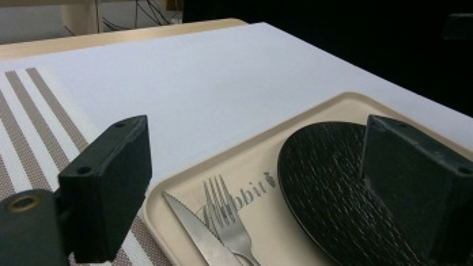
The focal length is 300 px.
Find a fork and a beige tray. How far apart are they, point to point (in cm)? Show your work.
Fork: at (231, 230), depth ≈ 24.0 cm
Beige tray: at (287, 253), depth ≈ 23.3 cm
Gap across the image ≈ 4.7 cm
Depth gap = 24.0 - 23.3 = 0.7 cm
Straight-line distance = sqrt(gap across the image^2 + depth gap^2) = sqrt(4.7^2 + 0.7^2) = 4.8 cm
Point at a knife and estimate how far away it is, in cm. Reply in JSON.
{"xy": [220, 259], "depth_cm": 21.8}
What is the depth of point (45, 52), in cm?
43.6
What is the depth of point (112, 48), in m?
0.474
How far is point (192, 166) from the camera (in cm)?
27.7
